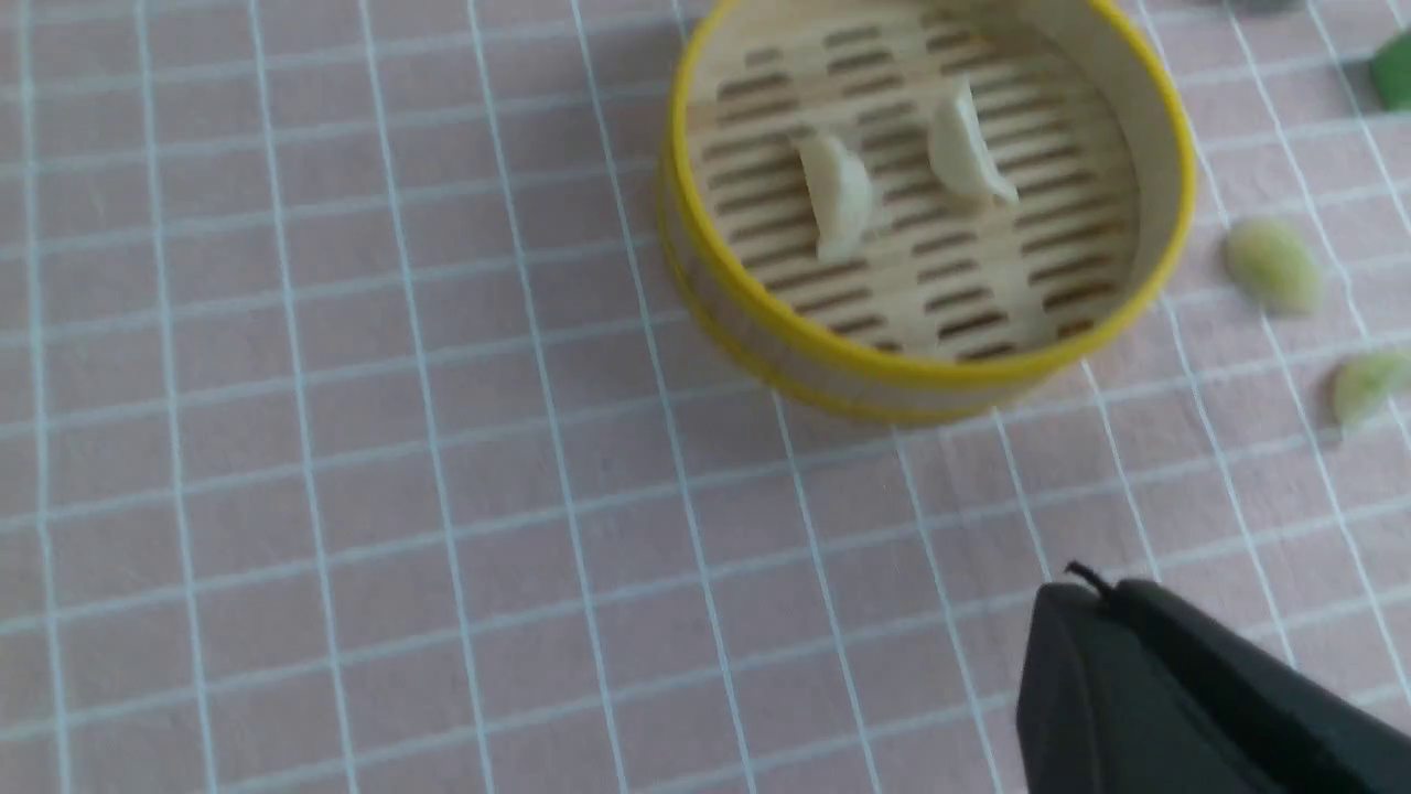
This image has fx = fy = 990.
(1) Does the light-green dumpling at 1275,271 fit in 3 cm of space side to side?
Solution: No
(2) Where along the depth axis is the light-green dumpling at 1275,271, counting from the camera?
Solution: About 51.0 cm
